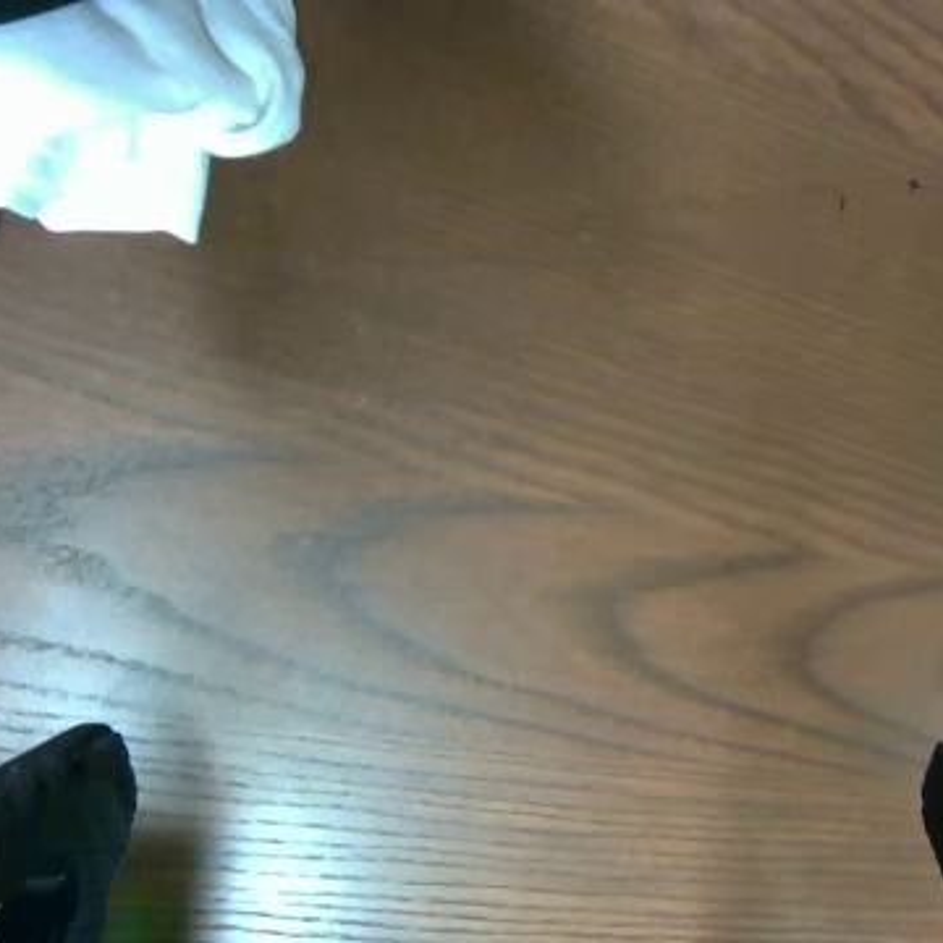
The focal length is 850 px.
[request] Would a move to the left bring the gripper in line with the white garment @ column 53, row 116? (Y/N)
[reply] Y
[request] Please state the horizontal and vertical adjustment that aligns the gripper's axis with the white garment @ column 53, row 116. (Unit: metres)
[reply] 0.118m left, 0.060m up
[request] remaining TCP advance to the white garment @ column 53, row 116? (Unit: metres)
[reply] 0.153m
